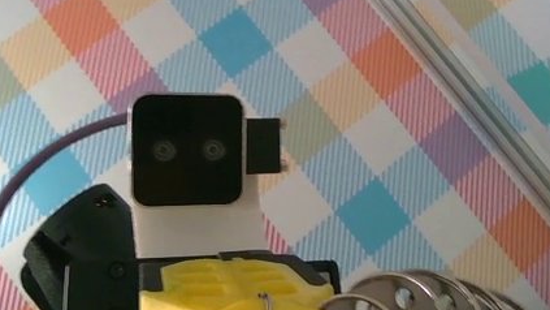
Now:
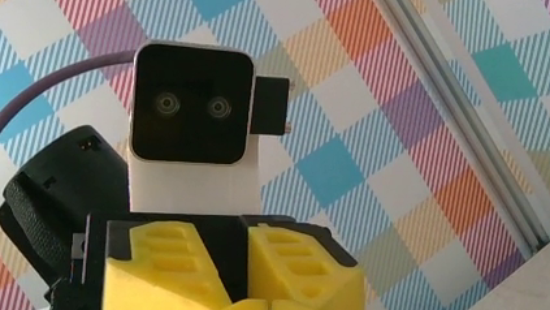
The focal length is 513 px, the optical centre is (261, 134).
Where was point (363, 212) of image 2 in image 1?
[413, 256]
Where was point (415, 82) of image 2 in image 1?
[452, 114]
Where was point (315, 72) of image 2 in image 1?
[345, 115]
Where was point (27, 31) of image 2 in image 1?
[63, 107]
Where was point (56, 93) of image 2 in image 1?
[92, 162]
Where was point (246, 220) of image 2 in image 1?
moved
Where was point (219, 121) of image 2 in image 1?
moved
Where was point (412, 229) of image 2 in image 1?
[470, 271]
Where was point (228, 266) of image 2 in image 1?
moved
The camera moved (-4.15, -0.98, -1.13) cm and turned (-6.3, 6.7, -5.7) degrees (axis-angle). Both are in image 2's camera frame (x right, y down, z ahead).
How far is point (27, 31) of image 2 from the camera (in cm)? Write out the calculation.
In image 1: (63, 107)
Lens distortion: small
Without the rotation = (63, 107) rotated by (6.3, -6.7, 5.7) degrees = (-6, 23)
Shift in x = -6 - 27 = -33 px
Pixels from centre = -6 - 261 = -267 px
Depth = (focal length · move right - pixels from centre · move ahead) / shift = (513 · (-4.15) - (-267) · (-1.13)) / (-33) = (-2128.95 - 301.71) / (-33) = -2430.66 / (-33) = 73.7 cm
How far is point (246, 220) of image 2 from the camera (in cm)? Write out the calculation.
In image 1: it moved, so can't triangulate
Estimated depth ≈ 17.9 cm
